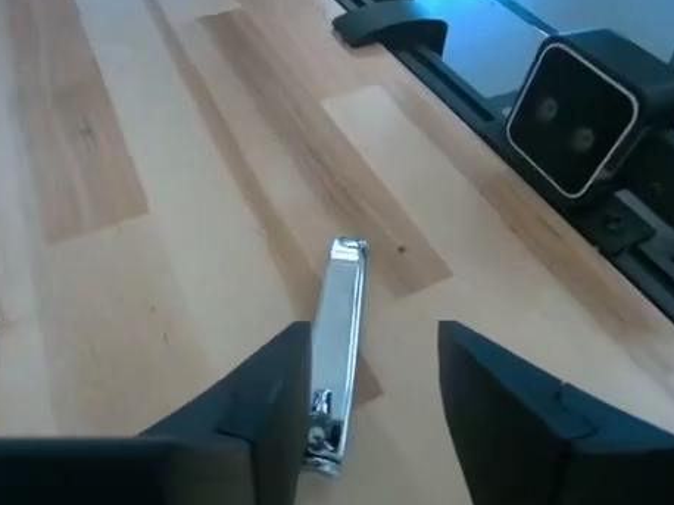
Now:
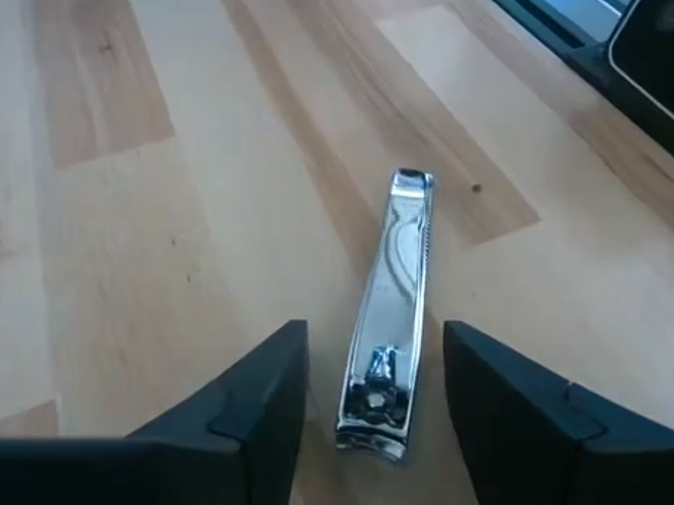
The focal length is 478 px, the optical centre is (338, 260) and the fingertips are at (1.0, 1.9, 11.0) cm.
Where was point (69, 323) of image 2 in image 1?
[67, 383]
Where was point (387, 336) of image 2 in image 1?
[327, 379]
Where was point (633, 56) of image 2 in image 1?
[524, 138]
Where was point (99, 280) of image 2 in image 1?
[91, 345]
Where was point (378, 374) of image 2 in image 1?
[318, 411]
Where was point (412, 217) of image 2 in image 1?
[348, 277]
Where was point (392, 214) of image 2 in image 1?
[331, 275]
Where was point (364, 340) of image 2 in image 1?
[312, 380]
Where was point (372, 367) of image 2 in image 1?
[314, 404]
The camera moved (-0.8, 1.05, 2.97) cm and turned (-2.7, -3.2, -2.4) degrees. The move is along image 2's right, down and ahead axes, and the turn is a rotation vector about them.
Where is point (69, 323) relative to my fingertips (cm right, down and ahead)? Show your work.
In image 1: (67, 383)
Lens distortion: small
Corrected for the turn = (67, 383) rotated by (2.7, 3.2, 2.4) degrees = (100, 346)
Disparity in x = 100 − 69 = 31 px
Pixels from centre = 100 − 338 = -238 px
Depth = (focal length × move right − pixels from centre × move ahead) ÷ disparity = (478 × (-0.8) − (-238) × 2.97) ÷ 31 = (-382.4 − (-706.86)) ÷ 31 = 324.46 ÷ 31 = 10.5 cm
Right of the camera = (x − centre x) × depth ÷ focal length = (69 − 338) × 10.5 ÷ 478 = -5.9 cm
Down from the camera = (y − centre y) × depth ÷ focal length = (323 − 260) × 10.5 ÷ 478 = 1.4 cm
Offset = (right, down, depth) − fingertips = (-5.9, 1.4, 10.5) − (1.0, 1.9, 11.0) = (-6.9, -0.5, -0.5) cm
Would closing now pinch that exact spot? no
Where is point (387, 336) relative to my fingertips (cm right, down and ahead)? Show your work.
In image 1: (327, 379)
Lens distortion: small
Corrected for the turn = (327, 379) rotated by (2.7, 3.2, 2.4) degrees = (349, 355)
Disparity in x = 349 − 387 = -38 px
Pixels from centre = 349 − 338 = 11 px
Depth = (focal length × move right − pixels from centre × move ahead) ÷ disparity = (478 × (-0.8) − 11 × 2.97) ÷ (-38) = (-382.4 − 32.67) ÷ (-38) = -415.07 ÷ (-38) = 10.9 cm
Right of the camera = (x − centre x) × depth ÷ focal length = (387 − 338) × 10.9 ÷ 478 = 1.1 cm
Down from the camera = (y − centre y) × depth ÷ focal length = (336 − 260) × 10.9 ÷ 478 = 1.7 cm
Offset = (right, down, depth) − fingertips = (1.1, 1.7, 10.9) − (1.0, 1.9, 11.0) = (0.1, -0.2, -0.1) cm
Would closing now pinch that exact spot? yes
